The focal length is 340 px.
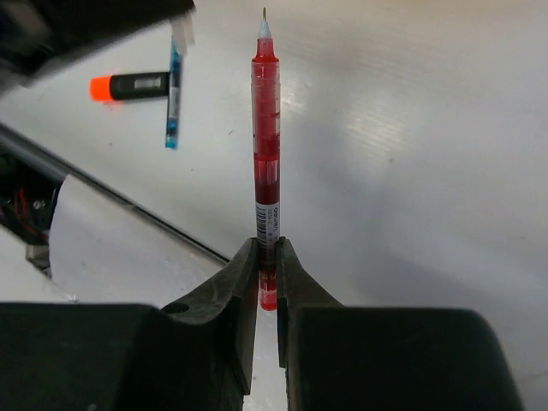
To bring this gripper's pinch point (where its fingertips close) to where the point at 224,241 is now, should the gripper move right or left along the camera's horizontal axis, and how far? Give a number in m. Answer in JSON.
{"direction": "left", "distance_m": 0.048}

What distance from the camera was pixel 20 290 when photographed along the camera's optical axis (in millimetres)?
466

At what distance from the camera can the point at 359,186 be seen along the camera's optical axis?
26.3 cm

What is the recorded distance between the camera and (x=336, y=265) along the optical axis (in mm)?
274

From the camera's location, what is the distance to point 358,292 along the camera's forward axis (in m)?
0.268

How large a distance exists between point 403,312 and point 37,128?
0.529 meters

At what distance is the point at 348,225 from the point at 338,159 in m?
0.053

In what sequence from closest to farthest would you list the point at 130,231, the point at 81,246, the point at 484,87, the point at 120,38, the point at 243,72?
the point at 120,38 < the point at 484,87 < the point at 243,72 < the point at 130,231 < the point at 81,246

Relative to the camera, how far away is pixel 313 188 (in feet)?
0.916

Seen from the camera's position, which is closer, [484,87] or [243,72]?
[484,87]

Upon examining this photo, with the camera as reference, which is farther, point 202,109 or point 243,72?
point 202,109

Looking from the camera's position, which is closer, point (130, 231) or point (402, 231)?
point (402, 231)

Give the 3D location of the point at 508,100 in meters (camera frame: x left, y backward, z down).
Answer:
(-0.150, -0.220, -0.068)

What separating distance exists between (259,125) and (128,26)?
0.263 feet

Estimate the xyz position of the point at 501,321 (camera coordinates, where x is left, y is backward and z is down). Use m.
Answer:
(-0.151, -0.228, 0.081)

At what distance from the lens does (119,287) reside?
14.79 inches

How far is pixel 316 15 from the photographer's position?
27.1 centimetres

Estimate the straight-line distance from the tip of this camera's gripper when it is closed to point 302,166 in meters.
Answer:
0.144

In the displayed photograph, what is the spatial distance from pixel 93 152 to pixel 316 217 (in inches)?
11.05

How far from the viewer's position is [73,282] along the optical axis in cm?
41.5

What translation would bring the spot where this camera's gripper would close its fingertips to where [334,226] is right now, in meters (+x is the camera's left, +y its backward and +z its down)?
(-0.049, -0.125, 0.000)

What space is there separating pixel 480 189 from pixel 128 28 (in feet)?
0.753

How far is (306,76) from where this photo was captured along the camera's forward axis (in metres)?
0.277

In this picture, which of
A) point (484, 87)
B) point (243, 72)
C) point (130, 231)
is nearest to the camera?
point (484, 87)

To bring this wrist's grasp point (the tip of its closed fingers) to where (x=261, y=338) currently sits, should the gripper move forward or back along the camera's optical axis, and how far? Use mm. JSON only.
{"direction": "back", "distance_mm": 104}

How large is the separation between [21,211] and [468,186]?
0.520 meters

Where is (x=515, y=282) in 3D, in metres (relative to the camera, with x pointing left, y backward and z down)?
(-0.157, -0.223, 0.054)
